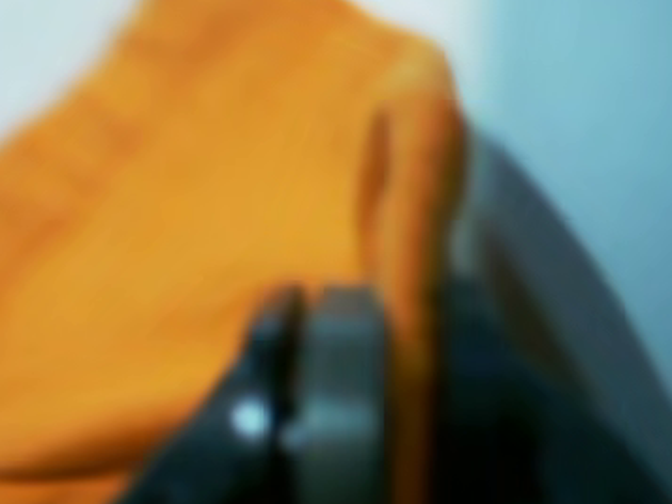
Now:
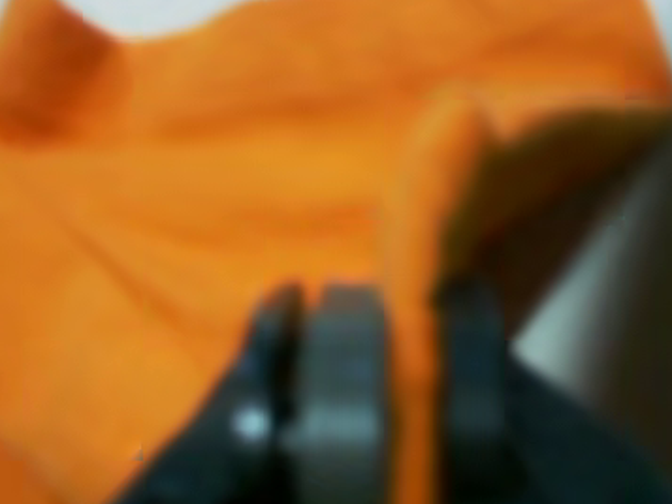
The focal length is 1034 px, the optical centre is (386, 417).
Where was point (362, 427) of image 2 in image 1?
moved
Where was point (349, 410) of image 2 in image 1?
moved
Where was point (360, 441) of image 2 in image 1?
moved
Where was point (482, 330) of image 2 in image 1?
on the gripper
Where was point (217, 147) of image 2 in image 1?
out of view
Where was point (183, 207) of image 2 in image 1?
out of view
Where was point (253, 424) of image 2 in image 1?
on the gripper
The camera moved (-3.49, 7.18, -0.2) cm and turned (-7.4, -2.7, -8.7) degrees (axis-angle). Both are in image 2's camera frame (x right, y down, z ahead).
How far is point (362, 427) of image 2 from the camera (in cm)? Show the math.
Same point in image 1: it moved, so can't triangulate
Depth by eye: about 8.8 cm
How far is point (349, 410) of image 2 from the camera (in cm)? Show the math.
Same point in image 1: it moved, so can't triangulate
Depth by eye: about 8.9 cm
